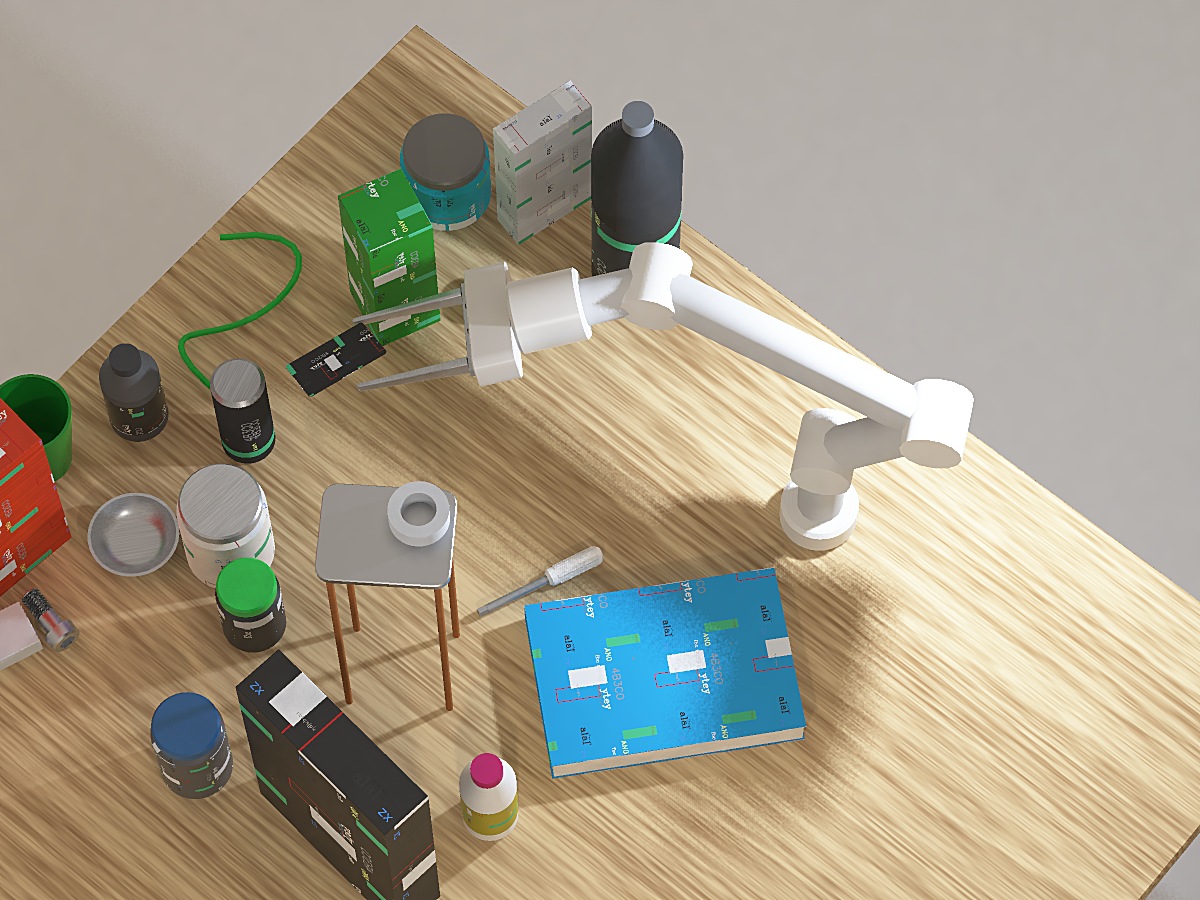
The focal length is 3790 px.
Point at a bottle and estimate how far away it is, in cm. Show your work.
Position in the image: (488, 797)
Opposite edges: (460, 798), (516, 795)
Apparent size = sqrt((516 - 460)^2 + (798 - 795)^2) = 56 px
Real size: about 5.1 cm
Distance from the camera = focal length * real size / apparent size = 3790 * 5.1 / 56 = 345.2 cm
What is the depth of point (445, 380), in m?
3.759
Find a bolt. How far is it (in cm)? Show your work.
Position in the image: (51, 621)
Opposite edges: (27, 592), (70, 646)
Apparent size = sqrt((70 - 27)^2 + (646 - 592)^2) = 69 px
Real size: about 6.6 cm
Distance from the camera = focal length * real size / apparent size = 3790 * 6.6 / 69 = 362.5 cm
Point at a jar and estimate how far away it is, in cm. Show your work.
Position in the image: (191, 745)
Opposite edges: (155, 754), (226, 736)
Apparent size = sqrt((226 - 155)^2 + (754 - 736)^2) = 73 px
Real size: about 6.7 cm
Distance from the camera = focal length * real size / apparent size = 3790 * 6.7 / 73 = 347.8 cm
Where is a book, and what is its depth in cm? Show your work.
Position in the image: (664, 672)
Opposite edges: (538, 692), (791, 652)
Apparent size = sqrt((791 - 538)^2 + (692 - 652)^2) = 256 px
Real size: about 24.3 cm
Distance from the camera = focal length * real size / apparent size = 3790 * 24.3 / 256 = 359.8 cm
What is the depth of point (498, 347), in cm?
353.1
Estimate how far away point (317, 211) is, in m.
3.841
